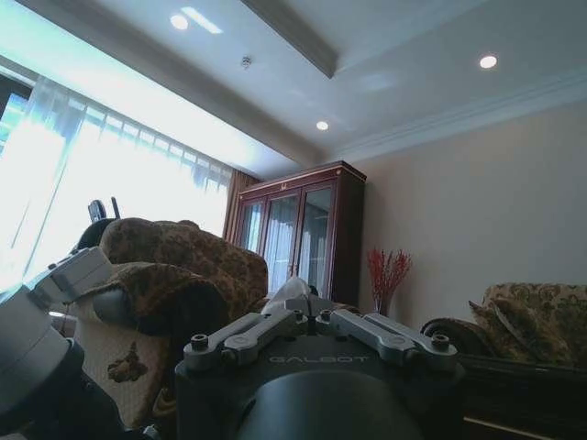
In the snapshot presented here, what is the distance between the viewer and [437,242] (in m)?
2.93

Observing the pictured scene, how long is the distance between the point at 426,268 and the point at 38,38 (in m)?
3.45

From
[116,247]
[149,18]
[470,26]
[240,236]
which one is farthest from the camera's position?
[240,236]

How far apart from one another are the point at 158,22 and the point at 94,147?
4.658 ft

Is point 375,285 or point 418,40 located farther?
point 375,285

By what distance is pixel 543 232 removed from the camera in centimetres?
242.6

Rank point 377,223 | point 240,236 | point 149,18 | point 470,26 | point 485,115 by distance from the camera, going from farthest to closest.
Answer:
point 240,236
point 377,223
point 485,115
point 149,18
point 470,26

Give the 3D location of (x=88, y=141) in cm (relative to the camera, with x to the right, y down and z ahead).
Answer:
(-188.3, -76.8, 336.4)

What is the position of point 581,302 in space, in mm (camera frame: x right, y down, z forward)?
(1612, 440, 1943)

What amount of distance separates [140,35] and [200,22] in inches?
21.49

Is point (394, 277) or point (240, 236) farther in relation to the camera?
point (240, 236)

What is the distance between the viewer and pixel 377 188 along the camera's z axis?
3521 mm

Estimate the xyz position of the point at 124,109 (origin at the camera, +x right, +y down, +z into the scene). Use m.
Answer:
(-1.584, -1.097, 3.450)

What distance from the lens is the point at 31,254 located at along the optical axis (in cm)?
290.6

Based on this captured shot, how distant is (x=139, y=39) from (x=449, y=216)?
9.340 ft

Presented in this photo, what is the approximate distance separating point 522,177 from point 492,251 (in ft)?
1.94

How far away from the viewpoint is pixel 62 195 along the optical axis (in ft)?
10.31

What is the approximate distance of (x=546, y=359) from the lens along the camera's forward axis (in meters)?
1.56

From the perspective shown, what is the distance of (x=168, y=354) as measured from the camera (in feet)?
3.63

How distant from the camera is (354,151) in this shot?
389.0 centimetres

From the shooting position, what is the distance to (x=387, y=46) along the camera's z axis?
2.56 meters

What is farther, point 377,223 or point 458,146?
point 377,223

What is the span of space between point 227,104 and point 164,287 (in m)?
2.64
